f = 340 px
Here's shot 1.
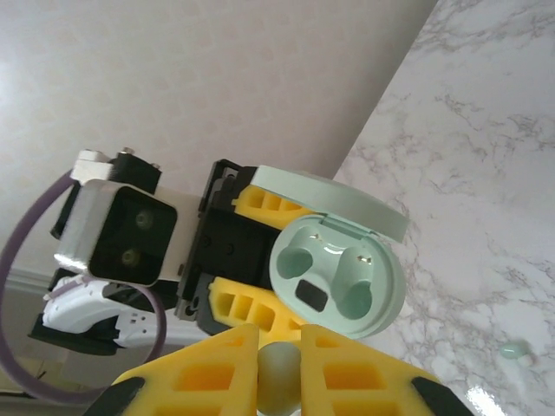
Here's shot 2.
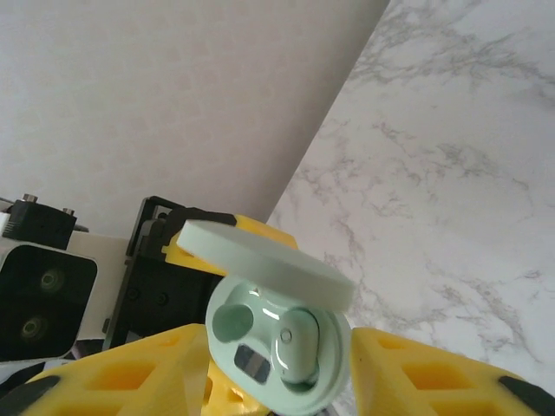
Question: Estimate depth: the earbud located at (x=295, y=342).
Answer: About 4.0 inches.

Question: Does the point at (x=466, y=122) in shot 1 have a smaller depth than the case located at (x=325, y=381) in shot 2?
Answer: No.

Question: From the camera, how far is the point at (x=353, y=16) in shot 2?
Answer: About 28.0 inches.

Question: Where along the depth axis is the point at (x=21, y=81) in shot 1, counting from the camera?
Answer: About 21.3 inches.

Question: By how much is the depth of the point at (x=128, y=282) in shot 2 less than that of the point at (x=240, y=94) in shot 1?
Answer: 19.2 inches.

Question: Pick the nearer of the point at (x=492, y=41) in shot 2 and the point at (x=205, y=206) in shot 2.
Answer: The point at (x=492, y=41) in shot 2.

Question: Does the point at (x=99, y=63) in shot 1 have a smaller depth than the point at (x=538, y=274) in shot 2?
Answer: No.

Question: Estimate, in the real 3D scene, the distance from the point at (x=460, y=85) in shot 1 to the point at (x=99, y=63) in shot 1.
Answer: About 22.6 inches.

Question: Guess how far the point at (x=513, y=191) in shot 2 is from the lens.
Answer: About 14.4 inches.

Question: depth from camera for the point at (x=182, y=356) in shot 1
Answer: About 2.8 inches.

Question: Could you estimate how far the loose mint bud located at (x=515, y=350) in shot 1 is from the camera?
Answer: About 13.1 inches.

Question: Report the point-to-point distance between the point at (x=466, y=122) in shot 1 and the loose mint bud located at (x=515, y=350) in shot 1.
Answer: About 11.7 inches.

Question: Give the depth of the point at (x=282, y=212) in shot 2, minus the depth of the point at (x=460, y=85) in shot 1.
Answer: 7.7 inches.

